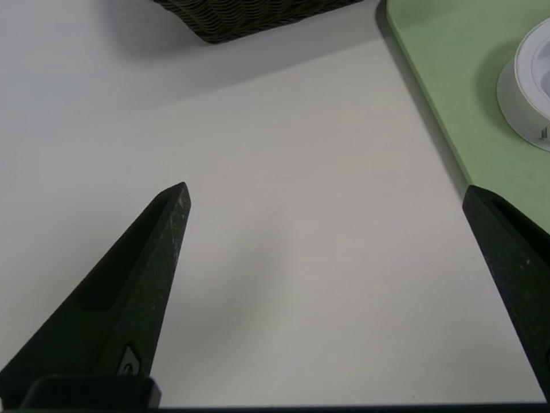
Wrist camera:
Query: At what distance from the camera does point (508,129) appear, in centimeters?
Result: 29 centimeters
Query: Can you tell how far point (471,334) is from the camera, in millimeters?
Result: 252 millimeters
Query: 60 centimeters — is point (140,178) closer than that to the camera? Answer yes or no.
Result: Yes
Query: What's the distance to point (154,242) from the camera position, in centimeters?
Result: 9 centimeters
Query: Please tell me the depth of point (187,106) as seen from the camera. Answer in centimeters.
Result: 34 centimeters
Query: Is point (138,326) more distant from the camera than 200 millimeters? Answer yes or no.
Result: No
